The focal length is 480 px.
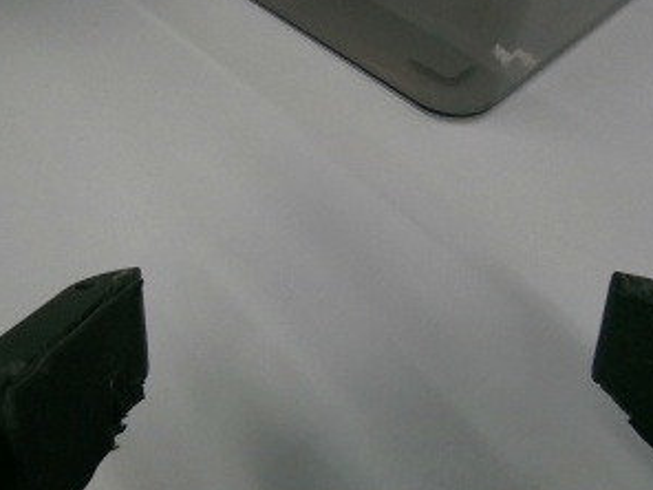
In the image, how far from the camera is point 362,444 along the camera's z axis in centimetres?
12.3

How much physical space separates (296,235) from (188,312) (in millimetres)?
42

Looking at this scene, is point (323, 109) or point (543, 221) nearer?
point (543, 221)

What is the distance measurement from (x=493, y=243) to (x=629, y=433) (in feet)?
0.211

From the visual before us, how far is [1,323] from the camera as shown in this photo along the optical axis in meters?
0.139

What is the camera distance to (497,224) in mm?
161

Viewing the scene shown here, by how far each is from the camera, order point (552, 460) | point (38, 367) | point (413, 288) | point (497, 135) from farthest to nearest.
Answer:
point (497, 135), point (413, 288), point (552, 460), point (38, 367)

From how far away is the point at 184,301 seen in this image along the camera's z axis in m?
0.144

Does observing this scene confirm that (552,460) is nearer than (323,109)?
Yes

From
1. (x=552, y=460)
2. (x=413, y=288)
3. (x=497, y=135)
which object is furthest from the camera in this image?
(x=497, y=135)

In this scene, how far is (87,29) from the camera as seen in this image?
215 mm

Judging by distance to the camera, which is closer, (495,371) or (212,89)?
(495,371)

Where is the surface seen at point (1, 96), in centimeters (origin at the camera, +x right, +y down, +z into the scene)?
(-13.2, -6.0, 19.2)

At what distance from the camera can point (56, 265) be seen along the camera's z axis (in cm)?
15.0

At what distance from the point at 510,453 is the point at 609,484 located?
0.081 feet

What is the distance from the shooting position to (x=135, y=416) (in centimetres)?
12.6

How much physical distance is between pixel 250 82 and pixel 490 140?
0.321 ft

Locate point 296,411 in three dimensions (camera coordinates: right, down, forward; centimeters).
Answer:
(-0.8, 4.4, 12.7)

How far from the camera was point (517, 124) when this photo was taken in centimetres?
18.7

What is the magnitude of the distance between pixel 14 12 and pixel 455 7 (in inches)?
8.13

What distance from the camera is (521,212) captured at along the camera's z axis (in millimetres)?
164

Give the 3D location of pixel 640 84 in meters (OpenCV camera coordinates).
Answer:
(0.132, -0.067, 0.201)

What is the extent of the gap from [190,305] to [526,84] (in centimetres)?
16.0
